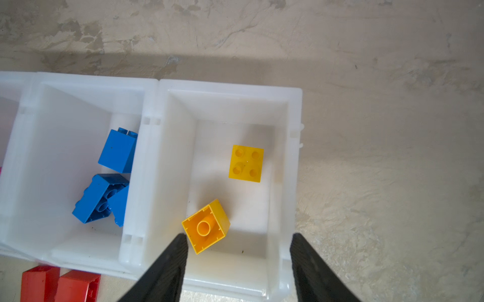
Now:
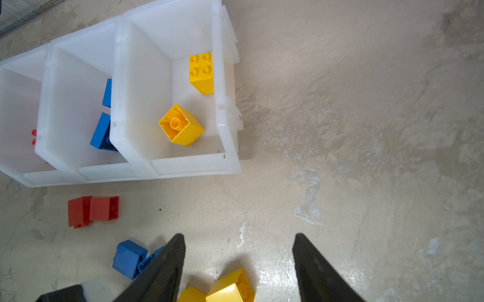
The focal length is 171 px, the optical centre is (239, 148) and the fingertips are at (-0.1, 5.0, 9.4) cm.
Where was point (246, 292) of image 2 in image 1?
out of view
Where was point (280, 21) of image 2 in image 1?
[333, 116]
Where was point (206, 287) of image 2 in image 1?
out of view
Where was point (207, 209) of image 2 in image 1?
out of view
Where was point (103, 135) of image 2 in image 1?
[96, 204]
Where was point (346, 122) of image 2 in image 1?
[387, 254]
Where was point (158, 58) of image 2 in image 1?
[188, 126]
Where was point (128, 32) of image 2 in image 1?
[164, 108]
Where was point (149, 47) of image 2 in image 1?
[182, 118]
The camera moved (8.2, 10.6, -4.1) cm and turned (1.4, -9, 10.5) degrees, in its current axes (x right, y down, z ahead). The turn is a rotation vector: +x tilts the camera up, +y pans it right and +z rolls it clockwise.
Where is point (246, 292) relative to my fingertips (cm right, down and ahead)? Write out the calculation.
In image 1: out of view, so can't triangulate
Depth by eye ≈ 18.6 cm
Right of the camera ≈ 0.8 cm
Down from the camera ≈ 14.7 cm
Offset = (right, down, depth) - fingertips = (0.8, 14.7, 18.6) - (-0.1, 5.0, 9.4) = (0.9, 9.7, 9.2) cm
Between the fingers? no
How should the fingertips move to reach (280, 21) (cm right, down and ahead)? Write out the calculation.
In image 1: (333, 116)
Lens distortion: small
With the camera's turn undone = (333, 116) rotated by (-1.4, 9, -10.5) degrees = (363, 96)
Disparity in x = 363 - 280 = 83 px
Pixels from centre = 363 - 239 = 124 px
Depth = (focal length · move right - pixels from centre · move ahead) / disparity = (171 · 8.2 - 124 · (-4.1)) / 83 = (1402.2 - (-508.4)) / 83 = 1910.6 / 83 = 23.0 cm
Right of the camera ≈ 5.6 cm
Down from the camera ≈ -16.1 cm
Offset = (right, down, depth) - fingertips = (5.6, -16.1, 23.0) - (-0.1, 5.0, 9.4) = (5.7, -21.1, 13.6) cm
Between the fingers? no
